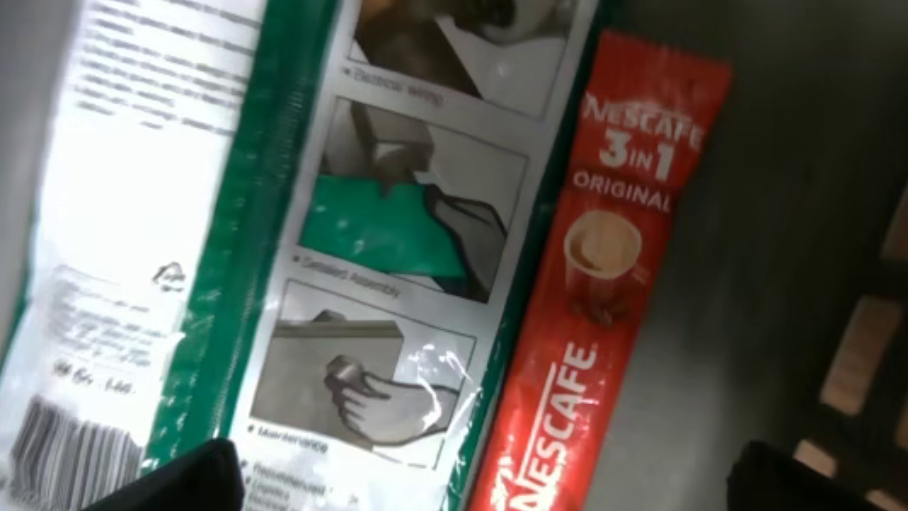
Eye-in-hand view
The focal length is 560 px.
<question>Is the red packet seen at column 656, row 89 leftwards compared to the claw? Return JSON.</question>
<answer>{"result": false}</answer>
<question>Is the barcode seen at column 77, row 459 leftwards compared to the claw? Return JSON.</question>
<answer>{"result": true}</answer>
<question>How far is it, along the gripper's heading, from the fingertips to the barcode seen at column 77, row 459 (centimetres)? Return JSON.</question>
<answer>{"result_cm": 4.4}</answer>
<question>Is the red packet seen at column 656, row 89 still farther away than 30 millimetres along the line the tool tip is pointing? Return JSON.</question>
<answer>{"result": true}</answer>
